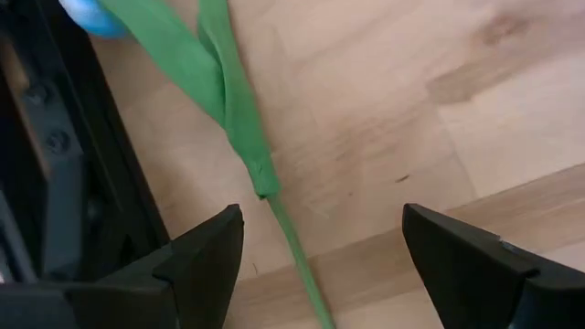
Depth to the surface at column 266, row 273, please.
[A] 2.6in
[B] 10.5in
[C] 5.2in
C
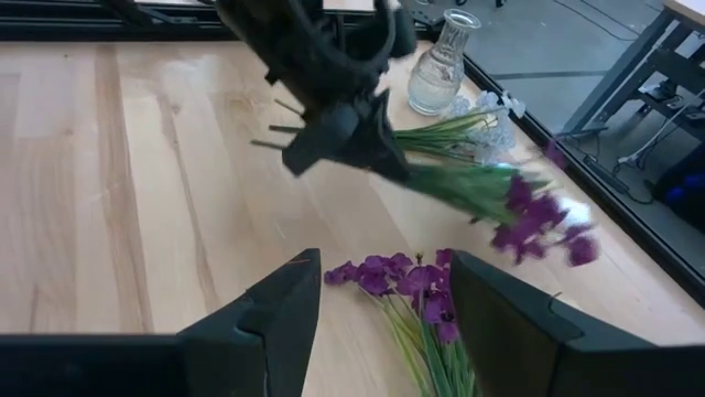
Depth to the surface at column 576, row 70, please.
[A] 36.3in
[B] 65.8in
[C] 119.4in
C
